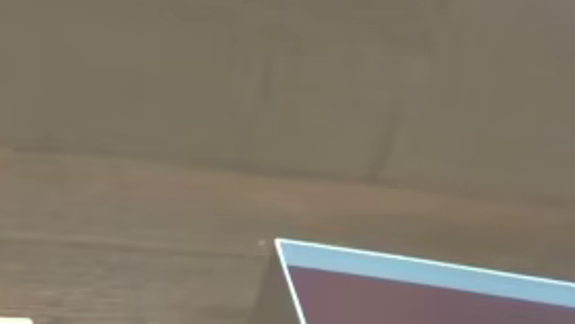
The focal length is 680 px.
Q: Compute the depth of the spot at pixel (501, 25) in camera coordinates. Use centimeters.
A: 68.7 centimeters
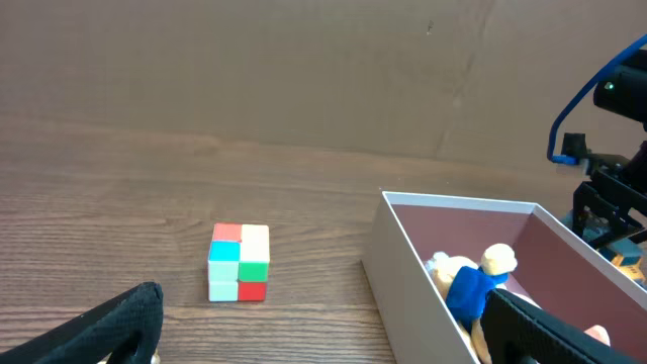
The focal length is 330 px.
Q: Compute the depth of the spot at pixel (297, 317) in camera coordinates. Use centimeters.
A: 29.1 centimeters
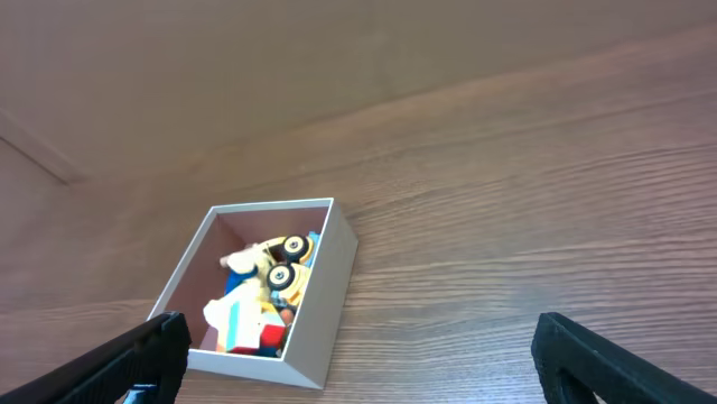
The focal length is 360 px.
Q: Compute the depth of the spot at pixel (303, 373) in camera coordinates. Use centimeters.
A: 34.5 centimeters
